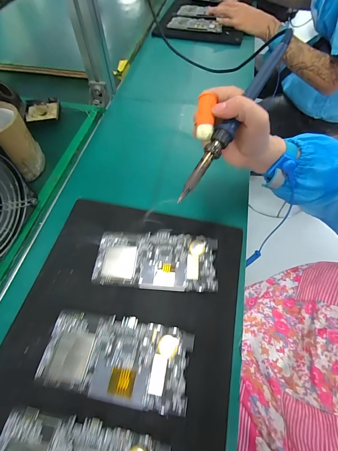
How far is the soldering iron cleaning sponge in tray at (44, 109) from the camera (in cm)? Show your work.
Opposite edges: (25, 112), (59, 109)
Actual span ≈ 6.7 cm
Apparent span = √((59 − 25)² + (112 − 109)²) = 34 px
Focal length ≈ 240 px
Distance from the camera = focal length × actual span / apparent span = 240 × 6.7 / 34 = 47.3 cm
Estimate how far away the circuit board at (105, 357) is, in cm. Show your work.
Opposite edges: (38, 365), (187, 402)
Actual span ≈ 16.0 cm
Apparent span = √((187 − 38)² + (402 − 365)²) = 154 px
Distance from the camera = focal length × actual span / apparent span = 240 × 16.0 / 154 = 24.9 cm
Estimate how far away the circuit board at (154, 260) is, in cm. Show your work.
Opposite edges: (96, 259), (215, 268)
Actual span ≈ 15.4 cm
Apparent span = √((215 − 96)² + (268 − 259)²) = 119 px
Distance from the camera = focal length × actual span / apparent span = 240 × 15.4 / 119 = 31.1 cm
